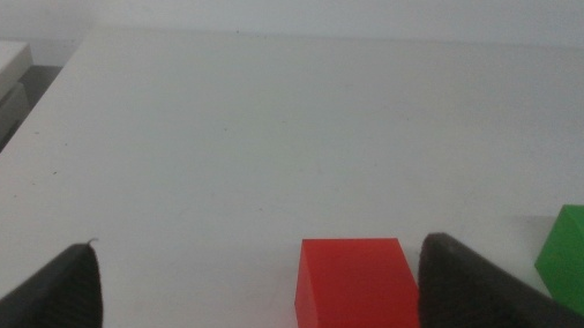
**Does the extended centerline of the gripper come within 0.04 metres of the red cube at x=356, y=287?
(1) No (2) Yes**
(1)

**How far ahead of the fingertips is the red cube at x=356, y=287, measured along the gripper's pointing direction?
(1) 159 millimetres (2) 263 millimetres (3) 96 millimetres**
(3)

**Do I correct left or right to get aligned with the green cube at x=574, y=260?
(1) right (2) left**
(1)

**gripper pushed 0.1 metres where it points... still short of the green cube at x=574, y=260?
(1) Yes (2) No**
(1)

